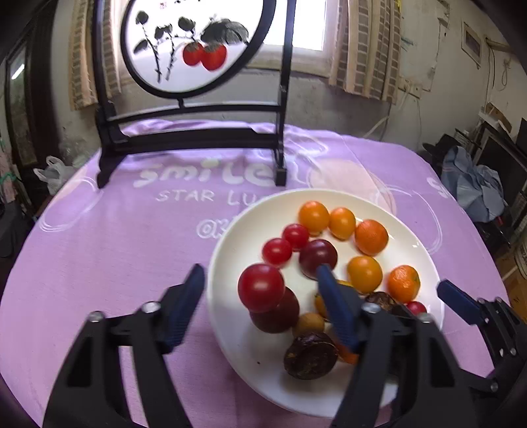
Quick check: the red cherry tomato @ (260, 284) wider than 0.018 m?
Yes.
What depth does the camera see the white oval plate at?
About 0.136 m.
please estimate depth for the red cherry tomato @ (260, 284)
About 0.122 m.
